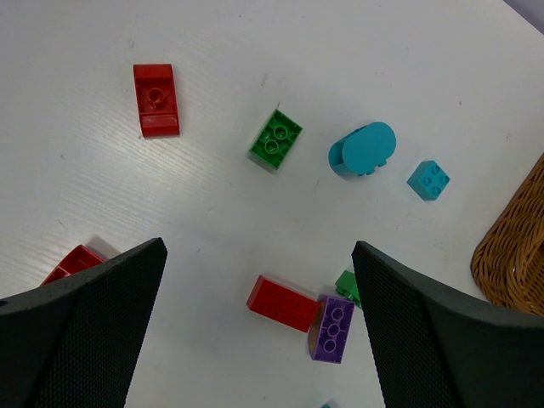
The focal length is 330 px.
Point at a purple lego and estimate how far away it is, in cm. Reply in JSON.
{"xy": [329, 331], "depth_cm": 32.5}
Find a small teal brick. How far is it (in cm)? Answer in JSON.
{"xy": [429, 180], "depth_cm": 35.2}
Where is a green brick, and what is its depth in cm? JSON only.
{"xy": [280, 132], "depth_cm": 31.5}
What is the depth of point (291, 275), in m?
0.332
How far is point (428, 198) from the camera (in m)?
0.363
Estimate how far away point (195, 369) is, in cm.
30.9
